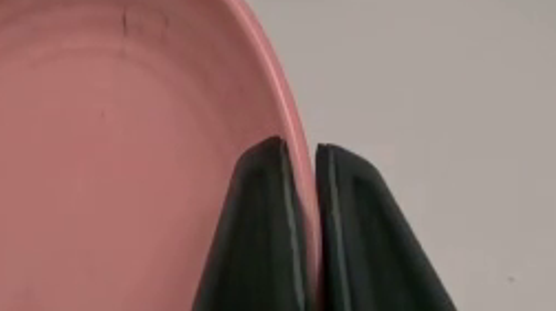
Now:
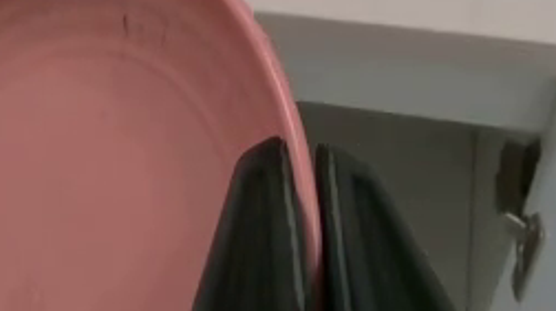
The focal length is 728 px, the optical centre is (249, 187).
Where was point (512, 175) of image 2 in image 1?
out of view
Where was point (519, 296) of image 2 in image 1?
out of view
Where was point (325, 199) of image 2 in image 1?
on the gripper
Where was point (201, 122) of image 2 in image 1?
moved
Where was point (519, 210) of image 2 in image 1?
out of view
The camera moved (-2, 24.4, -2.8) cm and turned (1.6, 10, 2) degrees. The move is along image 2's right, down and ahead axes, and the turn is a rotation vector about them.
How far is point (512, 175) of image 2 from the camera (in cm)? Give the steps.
Match in image 1: out of view, so can't triangulate
Depth by eye ≈ 44.5 cm
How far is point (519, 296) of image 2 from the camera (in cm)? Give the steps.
Match in image 1: out of view, so can't triangulate
Depth by eye ≈ 43.5 cm
